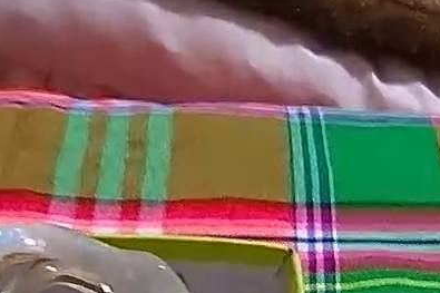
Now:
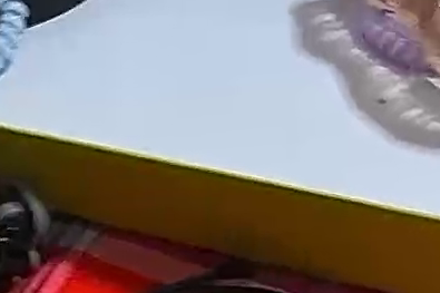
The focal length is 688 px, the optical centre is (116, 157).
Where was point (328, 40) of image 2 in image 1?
out of view
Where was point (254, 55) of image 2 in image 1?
out of view
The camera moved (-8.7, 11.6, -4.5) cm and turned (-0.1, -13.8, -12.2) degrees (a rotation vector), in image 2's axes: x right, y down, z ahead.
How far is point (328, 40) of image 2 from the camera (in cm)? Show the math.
In image 1: out of view, so can't triangulate
Estimated depth ≈ 23.4 cm
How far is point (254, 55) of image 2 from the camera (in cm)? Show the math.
In image 1: out of view, so can't triangulate
Estimated depth ≈ 23.4 cm
